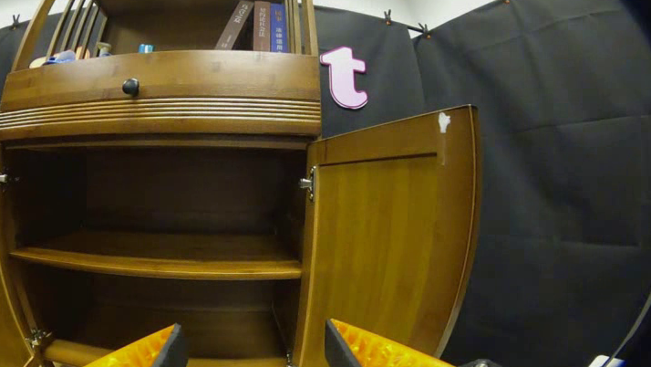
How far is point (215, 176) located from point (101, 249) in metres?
0.39

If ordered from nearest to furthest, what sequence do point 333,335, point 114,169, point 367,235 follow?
1. point 333,335
2. point 367,235
3. point 114,169

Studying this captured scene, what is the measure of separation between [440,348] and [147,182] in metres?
0.78

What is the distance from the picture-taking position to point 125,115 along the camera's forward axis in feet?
1.10

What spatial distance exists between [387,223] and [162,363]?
0.734 ft

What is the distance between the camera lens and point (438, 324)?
18.9 cm

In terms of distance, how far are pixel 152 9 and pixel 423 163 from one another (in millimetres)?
975

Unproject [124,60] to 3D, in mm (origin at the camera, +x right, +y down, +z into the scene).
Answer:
(-295, -225, 334)

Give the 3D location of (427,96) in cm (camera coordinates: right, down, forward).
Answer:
(49.4, -44.8, 125.3)

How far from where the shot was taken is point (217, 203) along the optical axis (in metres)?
0.75

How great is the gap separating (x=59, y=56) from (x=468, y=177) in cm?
71.3

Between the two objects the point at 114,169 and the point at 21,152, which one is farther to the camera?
the point at 114,169

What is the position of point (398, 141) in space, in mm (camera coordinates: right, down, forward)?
(66, -42, 251)

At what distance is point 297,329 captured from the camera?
0.45 metres

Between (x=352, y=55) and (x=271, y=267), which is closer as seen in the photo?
(x=271, y=267)

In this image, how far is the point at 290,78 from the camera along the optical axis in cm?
42.5

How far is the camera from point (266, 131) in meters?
0.41

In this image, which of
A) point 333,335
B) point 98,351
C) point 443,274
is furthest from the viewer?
point 98,351

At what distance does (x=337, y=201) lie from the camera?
1.210 ft

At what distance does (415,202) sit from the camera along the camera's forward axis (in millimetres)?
231

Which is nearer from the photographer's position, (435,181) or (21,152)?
(435,181)

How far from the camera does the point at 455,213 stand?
194 millimetres

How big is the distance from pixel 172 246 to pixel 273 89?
15.88 inches
